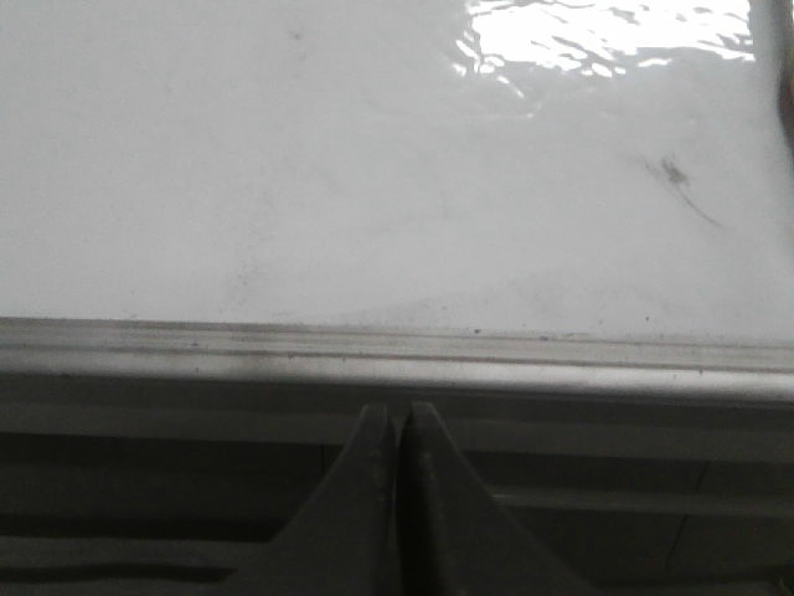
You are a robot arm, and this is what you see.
The ledge @ [397, 365]: how far in front of the fingers, along the direction the hand points?
0.089 m
